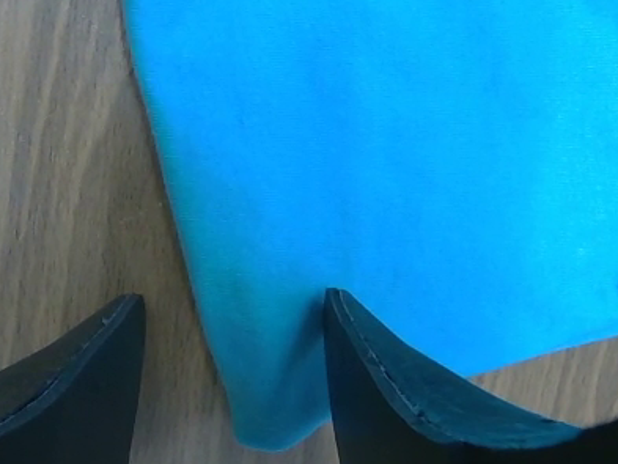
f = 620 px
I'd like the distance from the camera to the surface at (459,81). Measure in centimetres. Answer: It's about 15.8 centimetres away.
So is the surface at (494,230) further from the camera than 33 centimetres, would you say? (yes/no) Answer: No
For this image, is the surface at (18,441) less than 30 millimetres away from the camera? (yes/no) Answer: No
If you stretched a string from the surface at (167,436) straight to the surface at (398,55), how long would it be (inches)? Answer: It comes to 4.4 inches.
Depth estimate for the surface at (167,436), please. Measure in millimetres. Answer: Somewhere near 158 millimetres.
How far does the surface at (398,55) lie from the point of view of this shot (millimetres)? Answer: 153 millimetres.
